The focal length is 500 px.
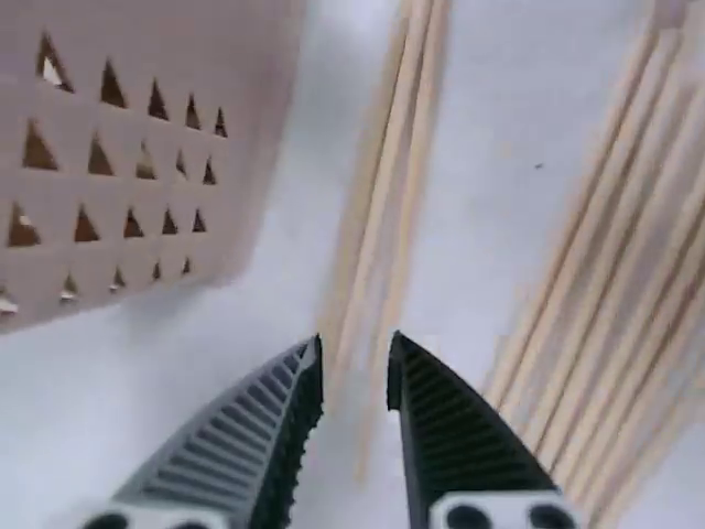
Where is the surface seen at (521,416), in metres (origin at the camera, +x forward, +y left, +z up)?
(0.178, -0.064, -0.056)

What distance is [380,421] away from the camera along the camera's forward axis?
0.638 feet

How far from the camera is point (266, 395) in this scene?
109 mm

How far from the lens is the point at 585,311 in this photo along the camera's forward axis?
0.550 feet

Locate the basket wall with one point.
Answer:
(121, 153)

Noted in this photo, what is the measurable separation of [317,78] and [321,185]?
37 mm

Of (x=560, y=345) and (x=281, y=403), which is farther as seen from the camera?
(x=560, y=345)

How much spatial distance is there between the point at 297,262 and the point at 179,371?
0.238ft

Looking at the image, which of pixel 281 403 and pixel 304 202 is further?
pixel 304 202

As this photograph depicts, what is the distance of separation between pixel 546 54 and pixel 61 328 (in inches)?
8.70

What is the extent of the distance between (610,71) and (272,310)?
0.141m

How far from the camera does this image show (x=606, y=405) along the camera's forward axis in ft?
0.558

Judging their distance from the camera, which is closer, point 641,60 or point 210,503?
point 210,503

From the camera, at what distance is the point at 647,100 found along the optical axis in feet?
0.506

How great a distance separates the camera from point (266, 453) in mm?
93

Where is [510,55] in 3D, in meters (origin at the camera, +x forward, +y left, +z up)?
(0.162, -0.055, 0.065)

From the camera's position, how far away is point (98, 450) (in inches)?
9.05

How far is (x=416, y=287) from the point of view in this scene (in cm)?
18.2
